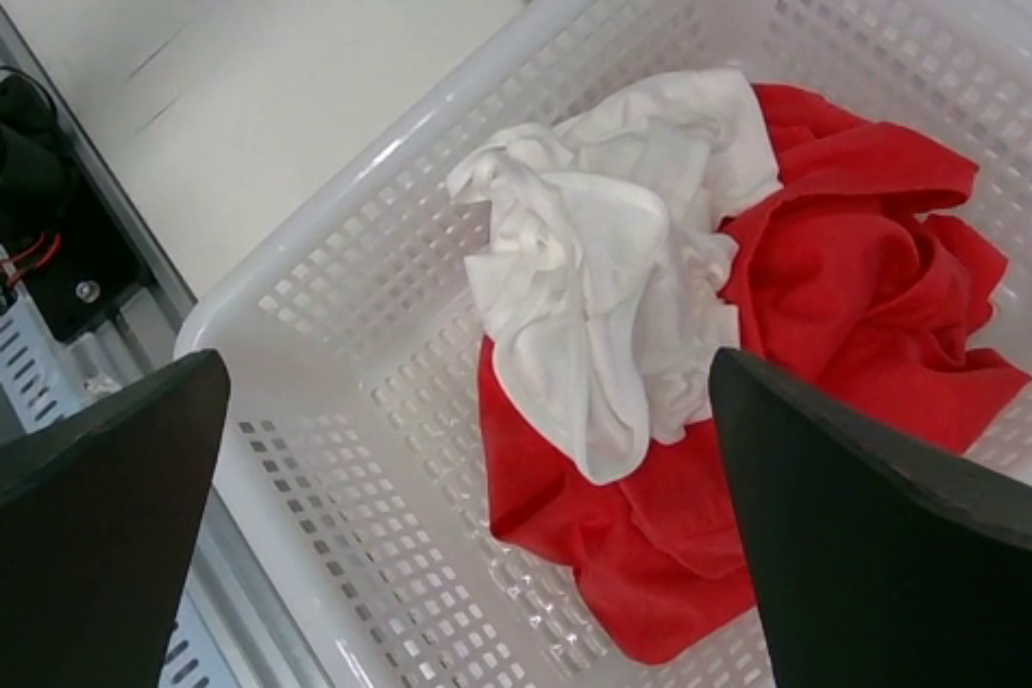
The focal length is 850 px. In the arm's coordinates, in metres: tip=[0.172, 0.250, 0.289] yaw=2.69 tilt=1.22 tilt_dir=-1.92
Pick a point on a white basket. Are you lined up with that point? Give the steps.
White basket: at (473, 665)
Spot straight below the gripper: (595, 465)
Offset right in the picture ≈ -0.063 m
Offset up in the picture ≈ -0.075 m
Picture right, in the arm's axes = (cos(yaw), sin(yaw)) = (cos(2.69), sin(2.69)) = (-0.900, 0.436)
Picture up, in the arm's axes = (-sin(yaw), cos(yaw)) = (-0.436, -0.900)
Move = offset right * picture right + offset up * picture up = -0.063 * (-0.900, 0.436) + (-0.075) * (-0.436, -0.900) = (0.089, 0.040) m
New position = tip + move = (0.172, 0.250) + (0.089, 0.040) = (0.261, 0.290) m
Length of the move = sqrt(0.089^2 + 0.040^2) = 0.098 m
Lined up (within 0.02 m)? 0.098 >= 0.02, so no
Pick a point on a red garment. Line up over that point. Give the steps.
Red garment: at (858, 292)
Spot straight below the gripper: (595, 465)
Offset right in the picture ≈ 0.097 m
Offset up in the picture ≈ 0.061 m
Picture right, in the arm's axes = (cos(yaw), sin(yaw)) = (cos(2.69), sin(2.69)) = (-0.900, 0.436)
Picture up, in the arm's axes = (-sin(yaw), cos(yaw)) = (-0.436, -0.900)
Move = offset right * picture right + offset up * picture up = 0.097 * (-0.900, 0.436) + 0.061 * (-0.436, -0.900) = (-0.114, -0.013) m
New position = tip + move = (0.172, 0.250) + (-0.114, -0.013) = (0.058, 0.237) m
Length of the move = sqrt((-0.114)^2 + (-0.013)^2) = 0.115 m
Already lined up (within 0.02 m)? 0.115 >= 0.02, so no
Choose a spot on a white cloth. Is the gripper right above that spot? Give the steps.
White cloth: at (604, 271)
Spot straight below the gripper: (595, 465)
Offset right in the picture ≈ 0.008 m
Offset up in the picture ≈ 0.065 m
Picture right, in the arm's axes = (cos(yaw), sin(yaw)) = (cos(2.69), sin(2.69)) = (-0.900, 0.436)
Picture up, in the arm's axes = (-sin(yaw), cos(yaw)) = (-0.436, -0.900)
Move = offset right * picture right + offset up * picture up = 0.008 * (-0.900, 0.436) + 0.065 * (-0.436, -0.900) = (-0.036, -0.055) m
New position = tip + move = (0.172, 0.250) + (-0.036, -0.055) = (0.136, 0.195) m
Length of the move = sqrt((-0.036)^2 + (-0.055)^2) = 0.066 m
Lined up (within 0.02 m)? 0.066 >= 0.02, so no
